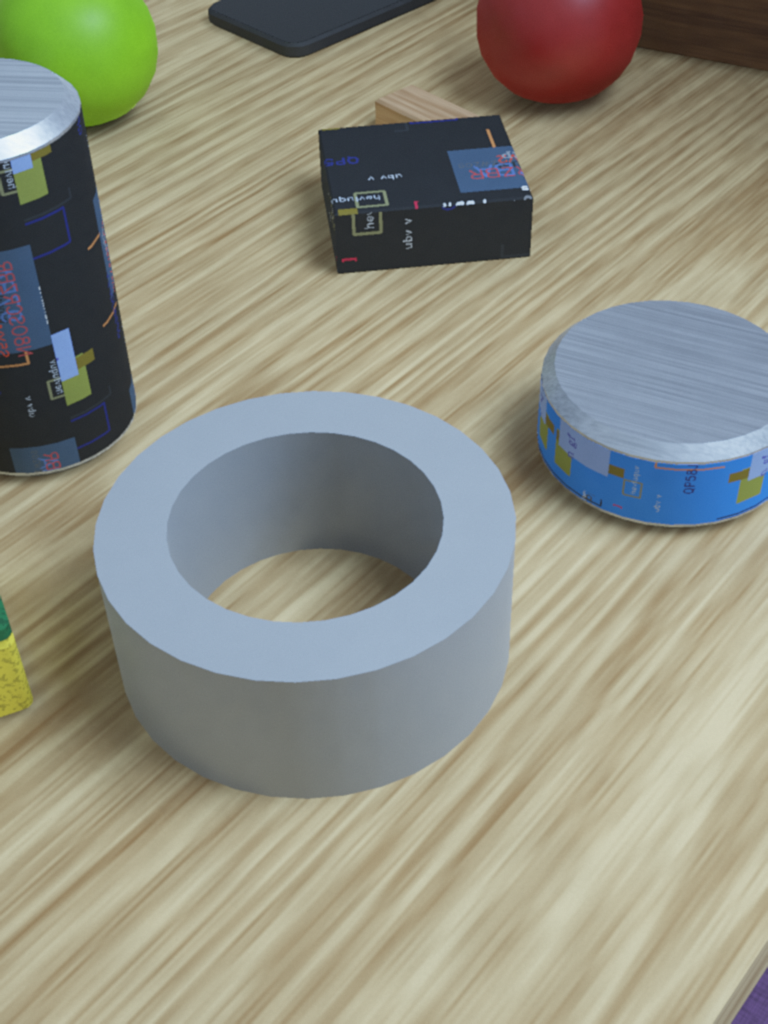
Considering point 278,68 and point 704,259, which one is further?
point 278,68

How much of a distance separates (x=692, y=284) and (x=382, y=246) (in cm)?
12.4

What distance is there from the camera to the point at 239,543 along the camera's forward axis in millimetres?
421

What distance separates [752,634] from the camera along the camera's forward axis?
0.40 m

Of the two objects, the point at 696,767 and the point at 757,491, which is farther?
the point at 757,491

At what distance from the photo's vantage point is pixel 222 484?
1.317 ft

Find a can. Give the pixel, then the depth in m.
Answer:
(658,413), 0.425 m

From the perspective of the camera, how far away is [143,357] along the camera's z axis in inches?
20.17

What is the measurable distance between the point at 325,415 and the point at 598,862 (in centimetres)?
15.1

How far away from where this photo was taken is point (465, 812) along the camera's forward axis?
360 mm

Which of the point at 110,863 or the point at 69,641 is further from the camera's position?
the point at 69,641

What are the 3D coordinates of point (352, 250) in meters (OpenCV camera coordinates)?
(-0.013, -0.104, 0.543)

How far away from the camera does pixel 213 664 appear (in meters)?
0.34

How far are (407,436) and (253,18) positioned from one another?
404 millimetres

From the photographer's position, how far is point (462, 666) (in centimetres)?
35.5

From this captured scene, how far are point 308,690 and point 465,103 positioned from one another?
0.41m

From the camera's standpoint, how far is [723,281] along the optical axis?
0.54 m

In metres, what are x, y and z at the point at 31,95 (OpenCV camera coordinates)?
(-0.104, -0.123, 0.404)
